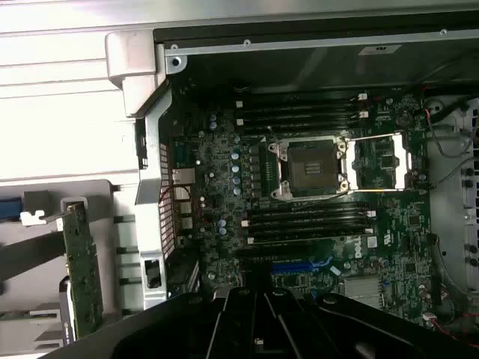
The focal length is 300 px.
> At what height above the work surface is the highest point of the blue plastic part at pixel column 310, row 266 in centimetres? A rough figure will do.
Roughly 2 cm
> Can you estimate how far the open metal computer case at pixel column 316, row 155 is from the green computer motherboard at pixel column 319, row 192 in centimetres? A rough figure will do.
Roughly 4 cm
